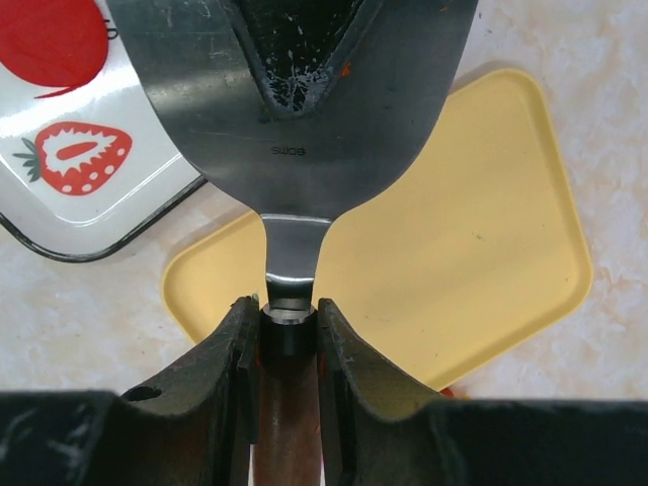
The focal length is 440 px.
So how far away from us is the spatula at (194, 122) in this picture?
117 mm
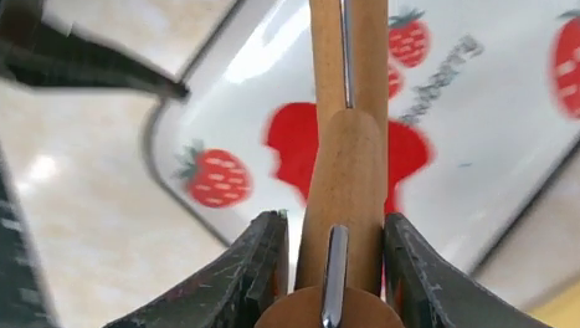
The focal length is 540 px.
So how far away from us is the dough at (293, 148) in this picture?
410 mm
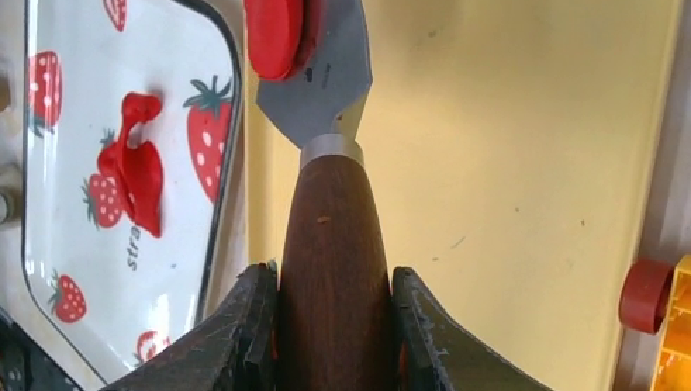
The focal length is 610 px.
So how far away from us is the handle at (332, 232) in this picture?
138 mm
